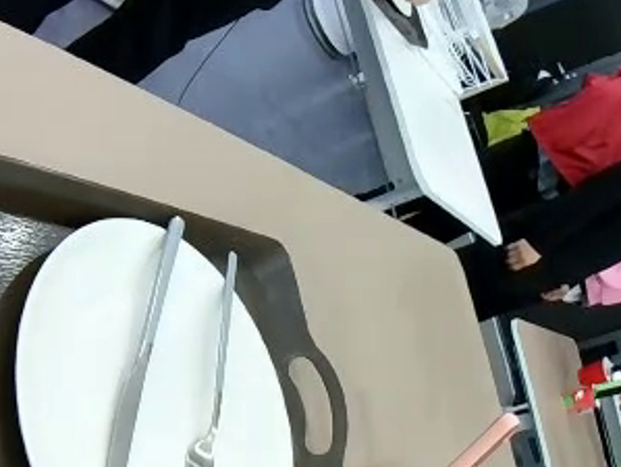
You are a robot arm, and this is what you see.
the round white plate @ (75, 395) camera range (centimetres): 39
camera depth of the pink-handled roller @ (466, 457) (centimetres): 65
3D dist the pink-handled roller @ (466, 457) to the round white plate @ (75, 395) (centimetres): 39
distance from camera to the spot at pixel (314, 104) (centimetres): 319
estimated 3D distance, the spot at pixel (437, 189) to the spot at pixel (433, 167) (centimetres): 6
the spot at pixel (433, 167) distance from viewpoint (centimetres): 139
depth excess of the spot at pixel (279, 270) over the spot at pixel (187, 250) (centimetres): 12
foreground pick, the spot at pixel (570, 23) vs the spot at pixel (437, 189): spot at pixel (437, 189)
